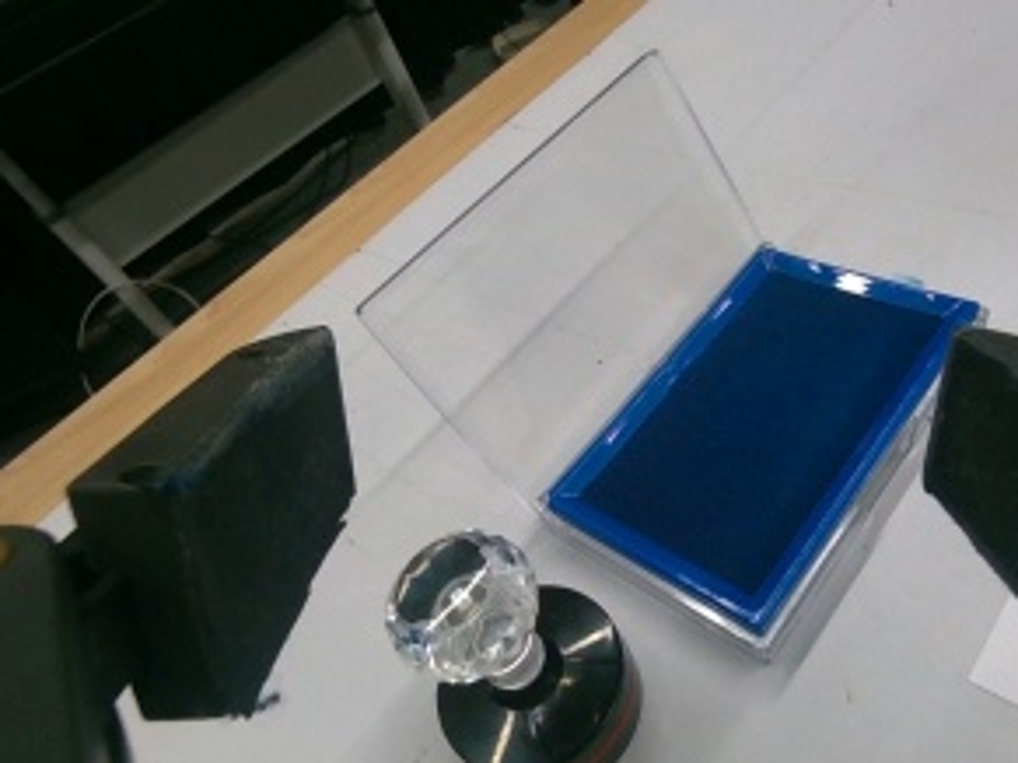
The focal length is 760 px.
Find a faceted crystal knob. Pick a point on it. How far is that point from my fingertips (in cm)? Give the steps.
Where the fingertips would meet: pixel (636, 387), depth ~ 10.8 cm
Faceted crystal knob: pixel (463, 603), depth ~ 16.2 cm
Ahead = object depth - fingertip depth = 16.2 - 10.8 = 5.4 cm
Right of the fingertips ~ -3.4 cm
Down from the fingertips ~ 4.4 cm
Total distance = sqrt(ahead**2 + right**2 + down**2) = sqrt(5.4**2 + (-3.4)**2 + 4.4**2) = 7.8 cm
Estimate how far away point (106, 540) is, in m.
0.07
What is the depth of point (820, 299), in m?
0.27
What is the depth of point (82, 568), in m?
0.07
